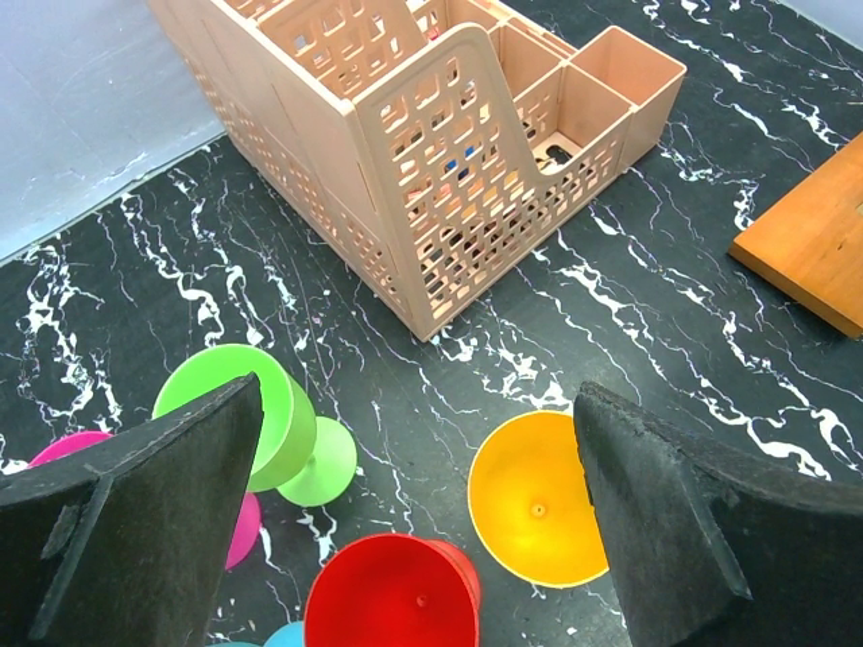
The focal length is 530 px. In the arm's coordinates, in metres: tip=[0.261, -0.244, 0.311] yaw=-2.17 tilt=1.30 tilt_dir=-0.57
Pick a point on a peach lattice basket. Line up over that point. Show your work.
Peach lattice basket: at (436, 134)
Spot straight below the gripper: (458, 506)
Offset right in the image ≈ 0.001 m
Offset up in the image ≈ 0.167 m
Image right, in the arm's axes = (cos(yaw), sin(yaw)) = (cos(-2.17), sin(-2.17)) = (-0.564, -0.826)
Image up, in the arm's axes = (-sin(yaw), cos(yaw)) = (0.826, -0.564)
Move = offset right × image right + offset up × image up = 0.001 × (-0.564, -0.826) + 0.167 × (0.826, -0.564) = (0.137, -0.095) m
New position = tip + move = (0.261, -0.244) + (0.137, -0.095) = (0.398, -0.339) m
Length of the move = √(0.137² + (-0.095)²) = 0.167 m
Already lined up (within 0.02 m)? 0.167 ≥ 0.02, so no
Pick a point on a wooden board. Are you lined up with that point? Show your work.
Wooden board: at (804, 245)
Spot straight below the gripper: (458, 506)
Offset right in the image ≈ 0.298 m
Offset up in the image ≈ 0.204 m
Image right, in the arm's axes = (cos(yaw), sin(yaw)) = (cos(-2.17), sin(-2.17)) = (-0.564, -0.826)
Image up, in the arm's axes = (-sin(yaw), cos(yaw)) = (0.826, -0.564)
Move = offset right × image right + offset up × image up = 0.298 × (-0.564, -0.826) + 0.204 × (0.826, -0.564) = (0.000, -0.361) m
New position = tip + move = (0.261, -0.244) + (0.000, -0.361) = (0.261, -0.605) m
Length of the move = √(0.000² + (-0.361)²) = 0.361 m
Lined up (within 0.02 m)? 0.361 ≥ 0.02, so no
